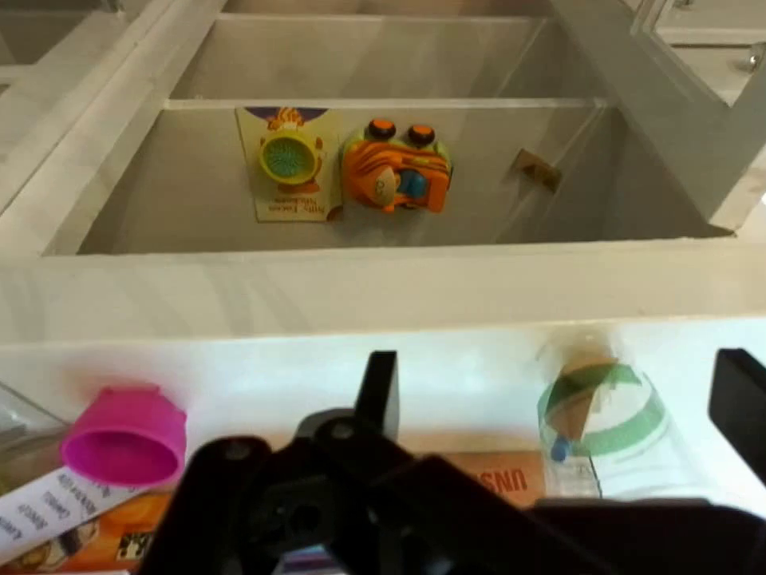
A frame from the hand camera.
After turning the image 90 degrees counterclockwise, is the orange toy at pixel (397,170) below or above the pink cup?
above
Which side of the pink cup, left or right as the camera sees it, would you poke so that it slides closer to the orange toy?
left
If a point cloud filter discards everything beyond a cutoff distance, which of the pink cup or the orange toy could survive while the other is cut?
the pink cup
For an observer way out past the pink cup and the orange toy, facing the camera, which would be the foreground object, the orange toy or the pink cup?
the orange toy
